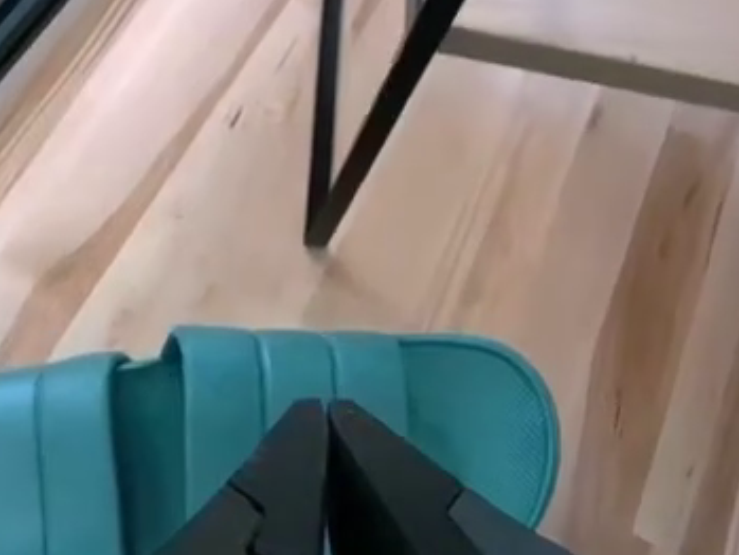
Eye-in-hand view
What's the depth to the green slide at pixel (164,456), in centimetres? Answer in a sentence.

The camera sees the green slide at pixel (164,456) at a depth of 21.6 cm.

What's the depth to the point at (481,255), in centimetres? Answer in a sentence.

The camera sees the point at (481,255) at a depth of 36.3 cm.

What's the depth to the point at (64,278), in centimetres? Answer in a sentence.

The camera sees the point at (64,278) at a depth of 29.7 cm.

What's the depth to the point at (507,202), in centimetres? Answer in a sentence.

The camera sees the point at (507,202) at a depth of 38.1 cm.

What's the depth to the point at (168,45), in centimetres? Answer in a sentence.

The camera sees the point at (168,45) at a depth of 35.8 cm.

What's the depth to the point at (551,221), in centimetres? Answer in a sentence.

The camera sees the point at (551,221) at a depth of 38.4 cm.

